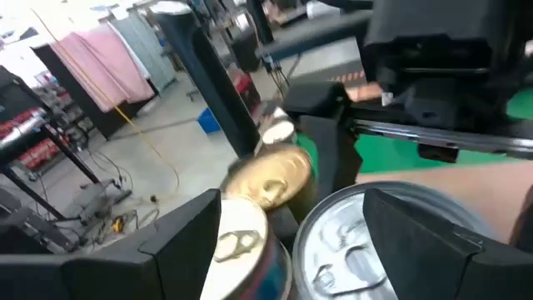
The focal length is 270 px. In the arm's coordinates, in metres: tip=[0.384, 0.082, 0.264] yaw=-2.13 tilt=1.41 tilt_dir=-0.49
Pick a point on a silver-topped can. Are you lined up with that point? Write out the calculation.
Silver-topped can: pixel (337, 267)
Going straight down, the gripper lands at: (317, 248)
Offset right in the image ≈ 0.006 m
Offset up in the image ≈ -0.012 m
Image right, in the arm's axes = (cos(yaw), sin(yaw)) = (cos(-2.13), sin(-2.13)) = (-0.531, -0.848)
Image up, in the arm's axes = (-sin(yaw), cos(yaw)) = (0.848, -0.531)
Move = offset right × image right + offset up × image up = 0.006 × (-0.531, -0.848) + (-0.012) × (0.848, -0.531) = (-0.013, 0.001) m
Target = tip + move = (0.384, 0.082) + (-0.013, 0.001) = (0.371, 0.083) m
Distance to move = √((-0.013)² + 0.001²) = 0.013 m
Lined up (within 0.02 m)? 0.013 < 0.02, so yes
